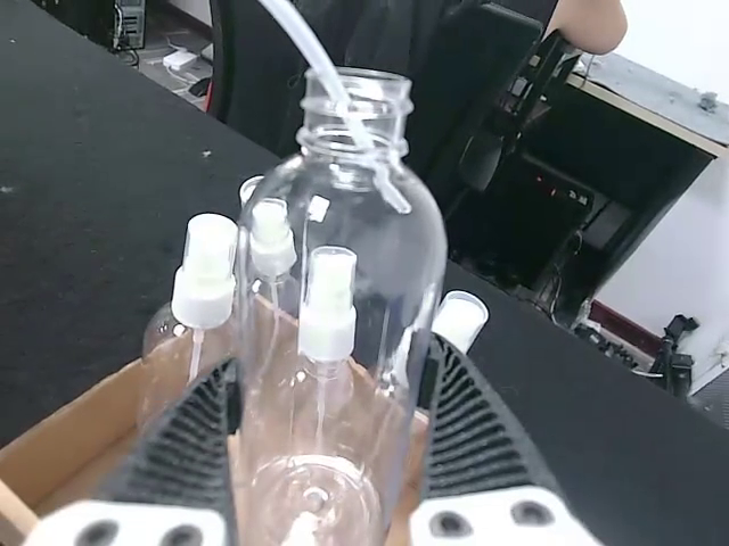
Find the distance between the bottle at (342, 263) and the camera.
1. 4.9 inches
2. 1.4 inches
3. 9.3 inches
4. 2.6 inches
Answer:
1.
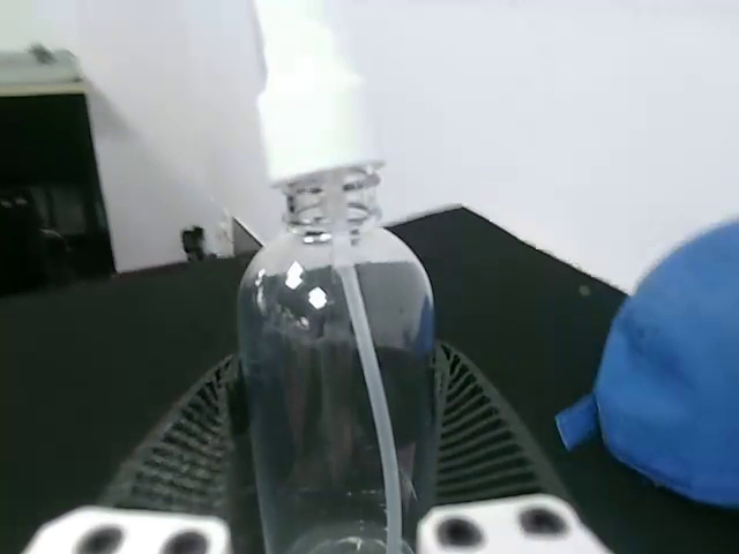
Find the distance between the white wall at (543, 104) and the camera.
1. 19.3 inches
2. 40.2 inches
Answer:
1.
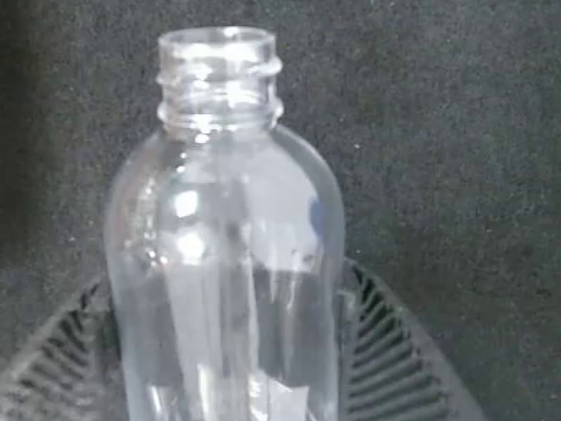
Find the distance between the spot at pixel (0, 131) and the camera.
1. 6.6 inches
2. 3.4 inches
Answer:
1.
